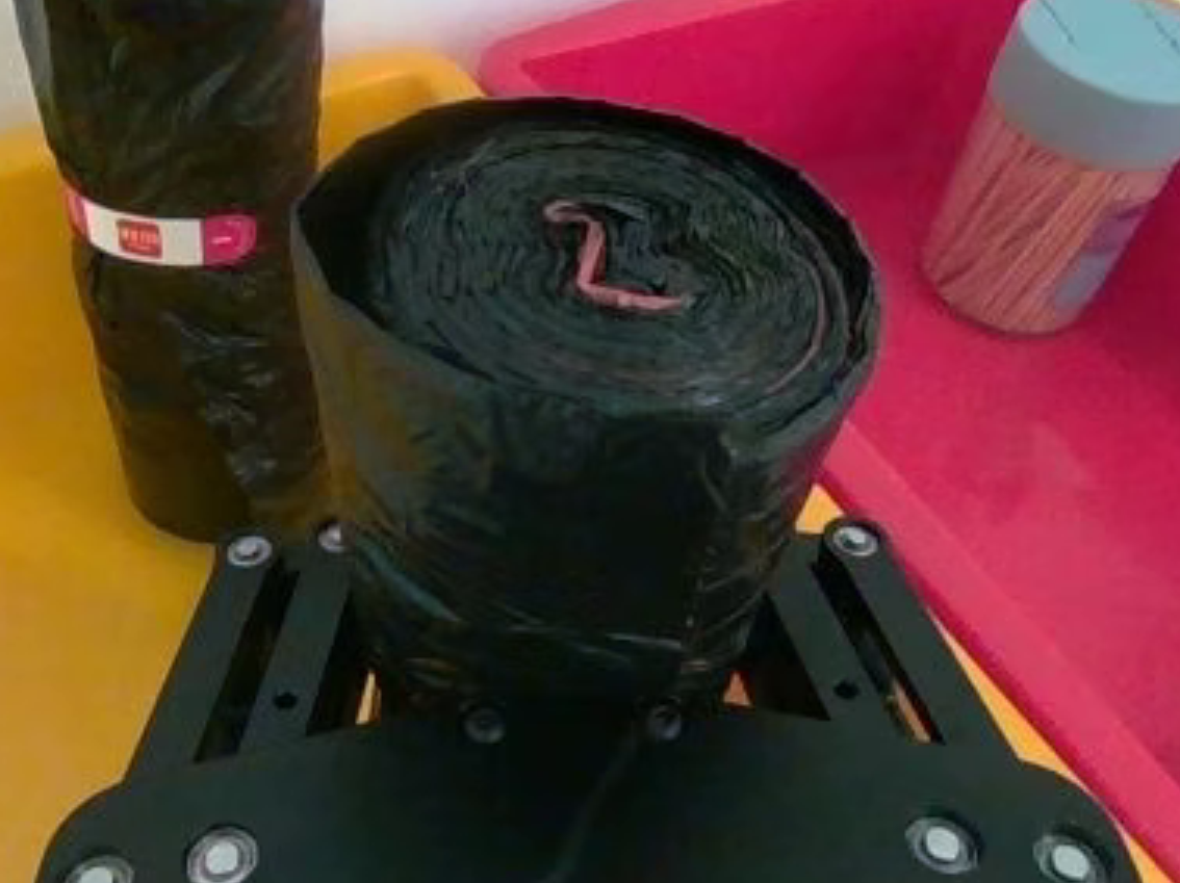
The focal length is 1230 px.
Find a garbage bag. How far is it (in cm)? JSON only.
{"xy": [569, 357], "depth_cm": 10.3}
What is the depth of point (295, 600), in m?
0.141
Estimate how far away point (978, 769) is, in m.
0.109
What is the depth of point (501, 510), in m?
0.102
